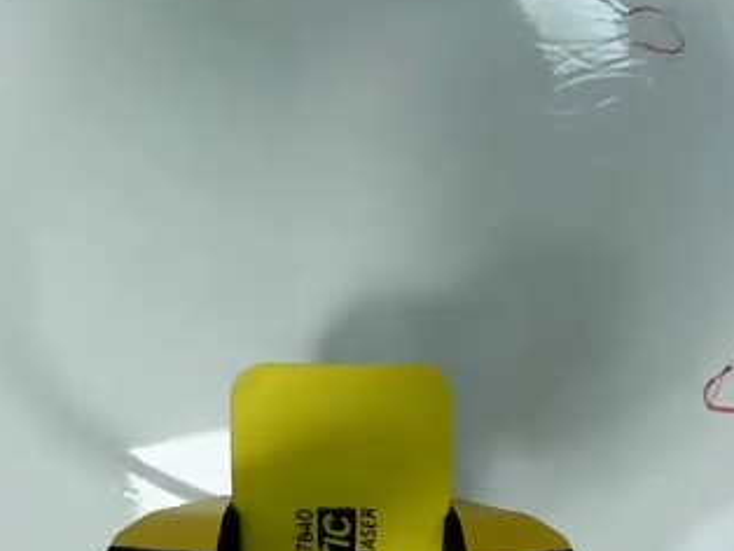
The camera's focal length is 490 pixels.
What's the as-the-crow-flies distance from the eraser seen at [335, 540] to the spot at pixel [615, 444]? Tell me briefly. About 122 millimeters.
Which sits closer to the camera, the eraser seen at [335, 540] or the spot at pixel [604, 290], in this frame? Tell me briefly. Should be the eraser seen at [335, 540].
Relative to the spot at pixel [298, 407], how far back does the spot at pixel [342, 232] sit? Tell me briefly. By about 72 millimeters.
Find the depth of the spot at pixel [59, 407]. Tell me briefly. The depth is 158 millimeters.
